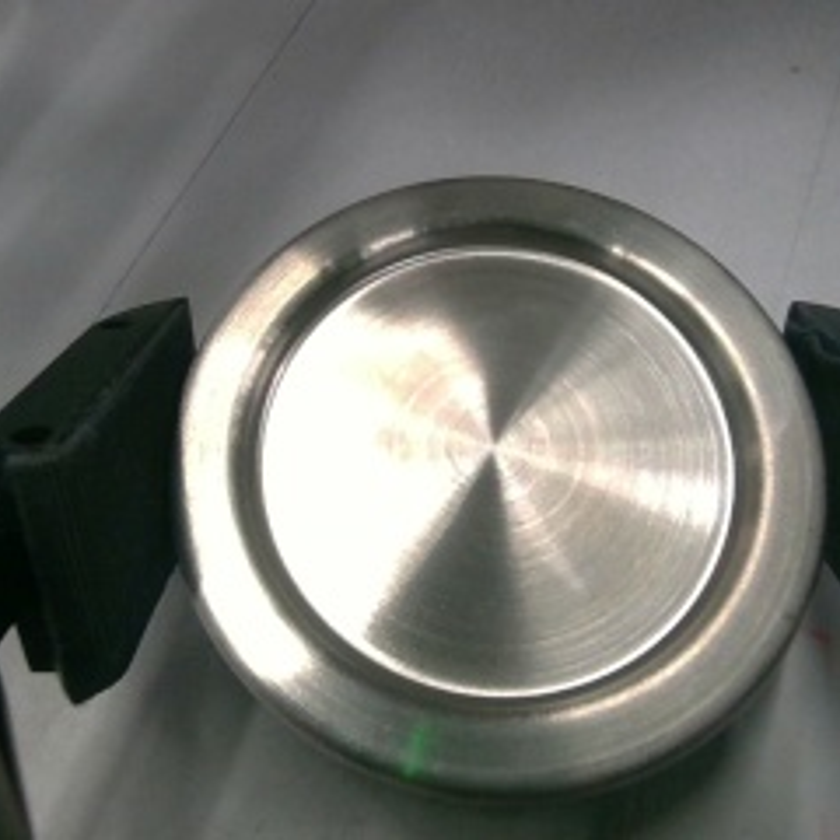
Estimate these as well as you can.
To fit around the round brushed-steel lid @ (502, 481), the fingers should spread 2.4 inches.
